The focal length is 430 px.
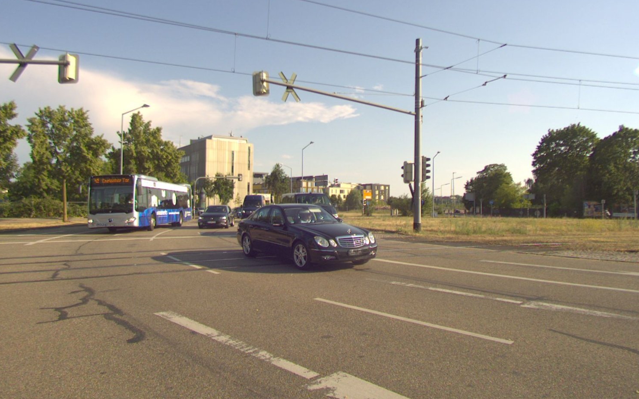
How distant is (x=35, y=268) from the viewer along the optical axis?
33.2 ft

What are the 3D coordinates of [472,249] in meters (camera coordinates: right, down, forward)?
(4.98, 1.59, 14.37)

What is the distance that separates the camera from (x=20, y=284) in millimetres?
7936

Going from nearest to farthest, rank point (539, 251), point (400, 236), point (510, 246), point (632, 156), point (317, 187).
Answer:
point (539, 251) → point (510, 246) → point (400, 236) → point (317, 187) → point (632, 156)

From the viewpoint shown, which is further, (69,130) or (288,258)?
(69,130)

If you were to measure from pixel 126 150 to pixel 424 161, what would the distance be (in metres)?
30.8

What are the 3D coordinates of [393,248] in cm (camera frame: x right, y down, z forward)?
(247, 160, 1462)

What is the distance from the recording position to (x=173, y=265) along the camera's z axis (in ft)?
34.4

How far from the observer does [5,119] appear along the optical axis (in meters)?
22.7

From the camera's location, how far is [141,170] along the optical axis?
42.6m

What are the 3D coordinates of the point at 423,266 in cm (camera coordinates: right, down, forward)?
(247, 154, 1037)

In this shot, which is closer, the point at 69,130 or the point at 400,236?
the point at 400,236

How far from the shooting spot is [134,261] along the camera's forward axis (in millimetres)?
11454

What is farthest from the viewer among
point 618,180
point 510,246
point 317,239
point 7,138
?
point 618,180

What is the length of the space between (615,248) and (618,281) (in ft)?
23.6

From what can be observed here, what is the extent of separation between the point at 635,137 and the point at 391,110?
72.4m

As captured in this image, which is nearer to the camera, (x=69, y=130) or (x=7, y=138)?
(x=7, y=138)

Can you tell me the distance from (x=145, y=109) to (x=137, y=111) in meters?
0.81

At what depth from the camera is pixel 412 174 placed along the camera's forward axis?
19.9m

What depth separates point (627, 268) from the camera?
10.2 meters

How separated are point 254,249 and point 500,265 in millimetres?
6442

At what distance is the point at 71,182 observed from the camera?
113 ft

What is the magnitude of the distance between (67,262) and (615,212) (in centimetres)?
8779
